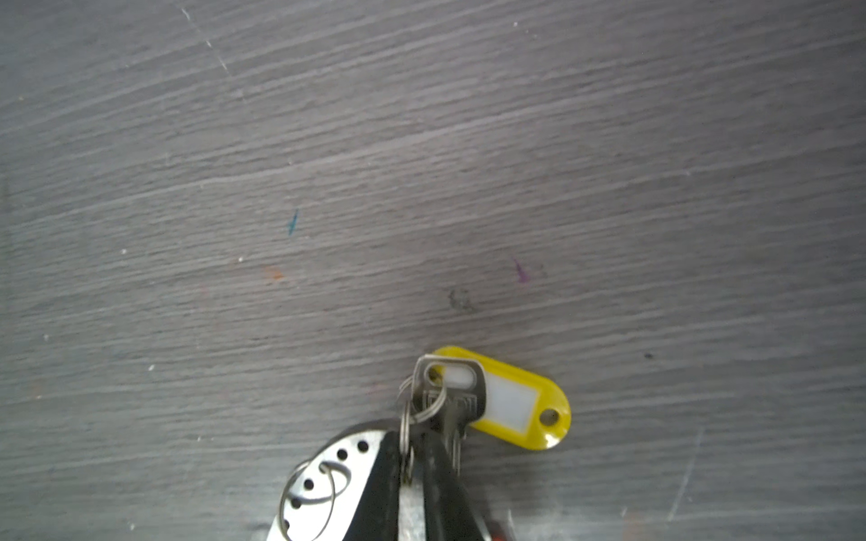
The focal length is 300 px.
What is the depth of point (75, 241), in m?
0.13
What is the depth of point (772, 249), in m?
0.09
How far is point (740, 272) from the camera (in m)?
0.09
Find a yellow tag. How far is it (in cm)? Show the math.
Position in the image: (527, 414)
Opposite edges: (485, 432), (510, 365)
Size in the image = √((510 − 485)² + (432 − 365)²) = 72 px
Actual size ≈ 2.2 cm
Depth = focal length × actual size / size in the image = 300 × 2.2 / 72 = 9.2 cm
